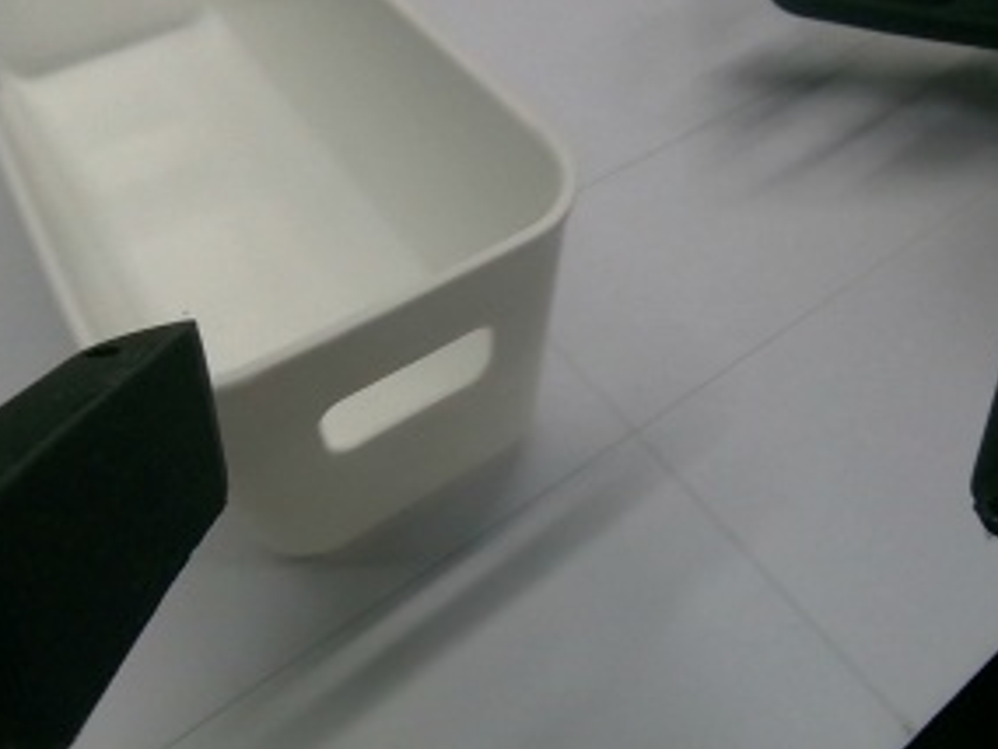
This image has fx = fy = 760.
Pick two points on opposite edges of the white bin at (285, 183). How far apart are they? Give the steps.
Physical size ≈ 9.6 cm
Edge pixels: (60, 303), (517, 109)
Size in pixels = √((517 − 60)² + (303 − 109)²) = 496 px
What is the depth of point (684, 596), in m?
0.205
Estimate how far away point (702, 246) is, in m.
0.273
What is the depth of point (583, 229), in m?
0.276
